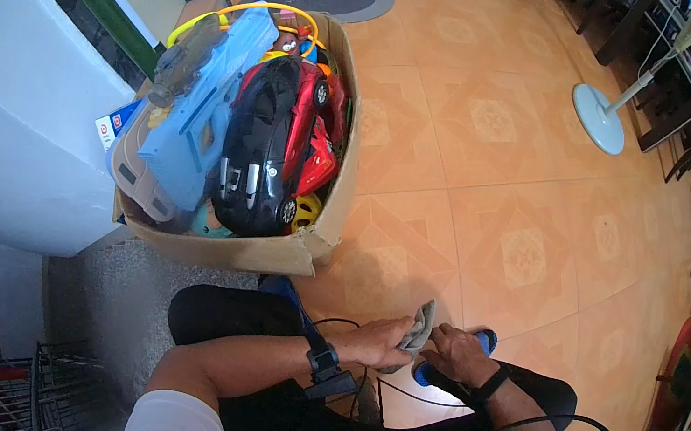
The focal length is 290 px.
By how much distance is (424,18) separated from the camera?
1019 millimetres

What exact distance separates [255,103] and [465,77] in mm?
845

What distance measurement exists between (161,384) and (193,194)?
0.871ft

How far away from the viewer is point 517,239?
0.811 m

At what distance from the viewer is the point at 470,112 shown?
0.898m

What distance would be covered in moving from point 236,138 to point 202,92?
0.094 metres

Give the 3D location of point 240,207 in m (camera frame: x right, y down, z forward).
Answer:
(-0.158, -0.011, 0.414)

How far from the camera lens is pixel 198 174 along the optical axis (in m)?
0.384

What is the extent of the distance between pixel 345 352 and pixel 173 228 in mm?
366

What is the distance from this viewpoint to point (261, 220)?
0.413 metres

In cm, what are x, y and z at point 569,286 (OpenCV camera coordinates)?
(80.1, 26.7, 78.1)

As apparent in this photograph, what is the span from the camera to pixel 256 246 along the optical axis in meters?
0.396

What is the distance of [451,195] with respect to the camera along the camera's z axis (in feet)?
2.758

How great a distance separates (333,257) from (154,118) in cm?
56.8

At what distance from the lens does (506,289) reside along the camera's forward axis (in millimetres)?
779

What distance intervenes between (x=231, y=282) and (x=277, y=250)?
454 mm

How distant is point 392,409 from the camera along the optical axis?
0.704 metres

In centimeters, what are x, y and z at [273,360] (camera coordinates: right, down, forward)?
(-8.4, 17.5, 30.7)
